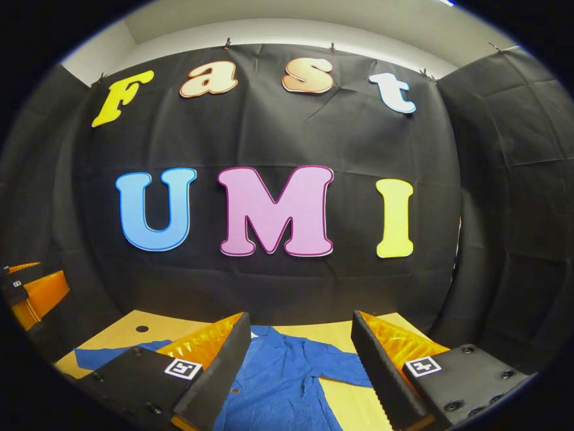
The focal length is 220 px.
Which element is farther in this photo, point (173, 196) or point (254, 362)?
point (173, 196)

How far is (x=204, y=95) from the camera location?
2.134 feet

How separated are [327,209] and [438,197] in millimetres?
500

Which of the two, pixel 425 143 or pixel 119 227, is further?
pixel 425 143

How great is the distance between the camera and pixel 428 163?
0.70m

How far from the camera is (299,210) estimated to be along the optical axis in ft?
2.05

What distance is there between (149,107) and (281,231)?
0.80 metres

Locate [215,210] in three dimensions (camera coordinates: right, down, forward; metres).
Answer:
(-0.222, -0.020, 0.624)

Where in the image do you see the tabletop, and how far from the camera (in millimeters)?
(172, 332), 551 millimeters

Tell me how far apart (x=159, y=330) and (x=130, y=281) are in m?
0.24

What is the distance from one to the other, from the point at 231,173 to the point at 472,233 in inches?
39.21

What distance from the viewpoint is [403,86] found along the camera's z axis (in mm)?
754

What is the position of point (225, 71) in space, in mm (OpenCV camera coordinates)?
(-272, -709, 675)

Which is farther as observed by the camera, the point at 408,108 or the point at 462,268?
the point at 408,108

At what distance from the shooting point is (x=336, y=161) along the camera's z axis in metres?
0.66

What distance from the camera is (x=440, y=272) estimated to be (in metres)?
0.68

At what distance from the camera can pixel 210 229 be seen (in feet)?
2.04

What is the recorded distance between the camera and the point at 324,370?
0.39 meters

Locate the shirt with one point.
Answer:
[276,397]
